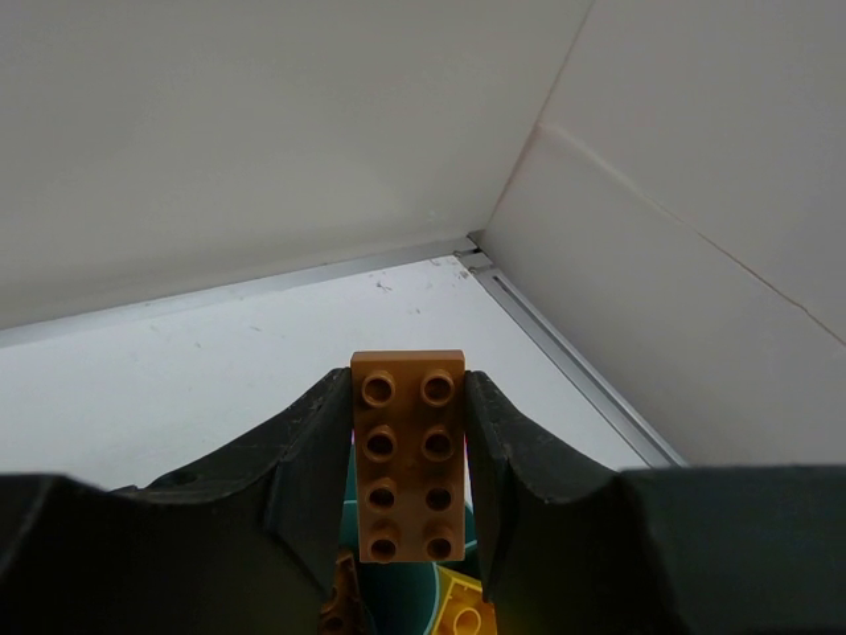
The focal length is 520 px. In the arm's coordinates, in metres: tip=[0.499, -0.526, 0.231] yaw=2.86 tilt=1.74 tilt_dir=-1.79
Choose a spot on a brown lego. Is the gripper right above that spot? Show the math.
Brown lego: at (406, 390)
Where the gripper would land: (406, 381)
Error right in the picture ≈ -0.001 m
Error up in the picture ≈ -0.008 m
Picture right, in the arm's axes = (cos(yaw), sin(yaw)) = (cos(2.86), sin(2.86)) = (-0.961, 0.278)
Picture up, in the arm's axes = (-sin(yaw), cos(yaw)) = (-0.278, -0.961)
Move = error right × picture right + error up × picture up = -0.001 × (-0.961, 0.278) + (-0.008) × (-0.278, -0.961) = (0.003, 0.007) m
New position = tip + move = (0.499, -0.526) + (0.003, 0.007) = (0.502, -0.519) m
Distance to move = √(0.003² + 0.007²) = 0.008 m
Lined up (within 0.02 m)? 0.008 < 0.02, so yes
